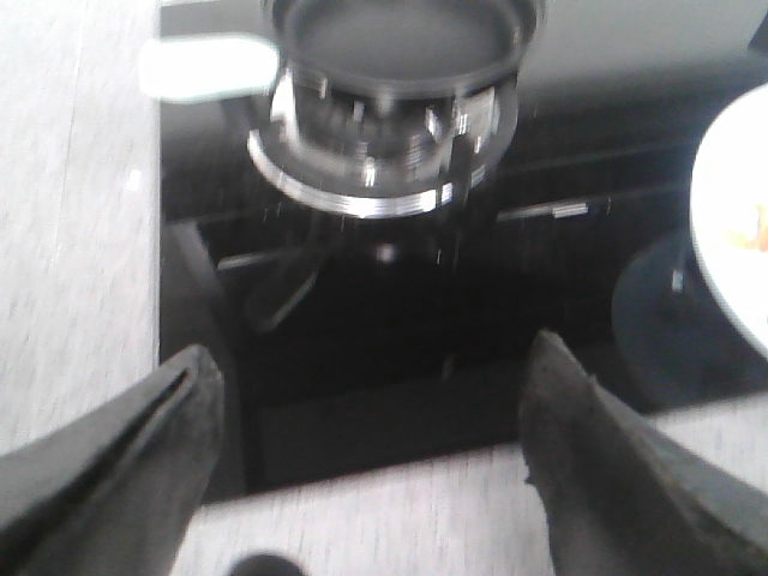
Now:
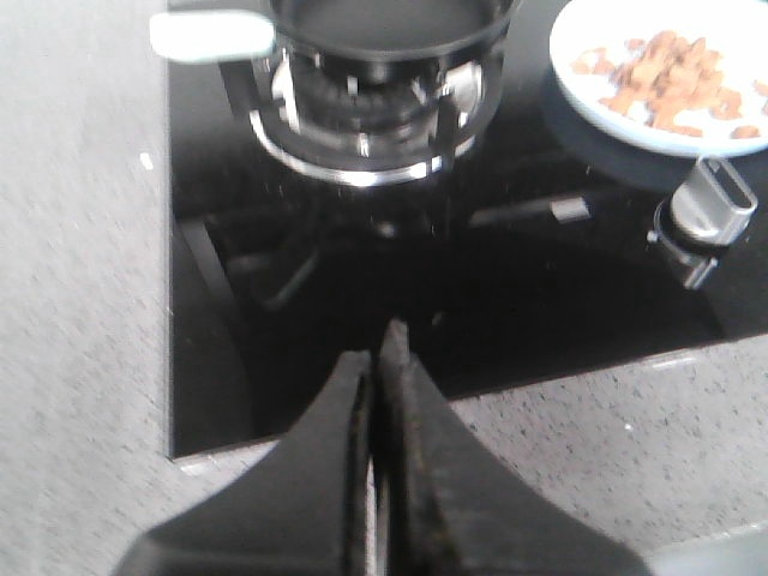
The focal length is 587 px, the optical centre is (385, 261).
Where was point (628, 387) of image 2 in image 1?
hidden
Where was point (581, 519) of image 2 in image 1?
out of view
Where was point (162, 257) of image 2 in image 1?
[151, 289]
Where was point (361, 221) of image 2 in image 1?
[366, 253]
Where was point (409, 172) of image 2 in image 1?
[418, 201]
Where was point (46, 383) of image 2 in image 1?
[21, 430]
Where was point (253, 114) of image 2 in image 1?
[253, 133]
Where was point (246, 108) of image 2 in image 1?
[244, 126]
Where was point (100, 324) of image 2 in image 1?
[81, 364]
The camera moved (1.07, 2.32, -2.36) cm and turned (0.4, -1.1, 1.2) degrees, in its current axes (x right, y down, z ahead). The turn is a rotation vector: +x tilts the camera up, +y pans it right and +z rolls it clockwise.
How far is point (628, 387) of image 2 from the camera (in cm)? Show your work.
Match in image 1: hidden, so can't triangulate
Depth by eye: about 30.0 cm
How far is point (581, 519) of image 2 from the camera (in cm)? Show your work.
Match in image 1: out of view, so can't triangulate
Depth by eye: about 26.6 cm
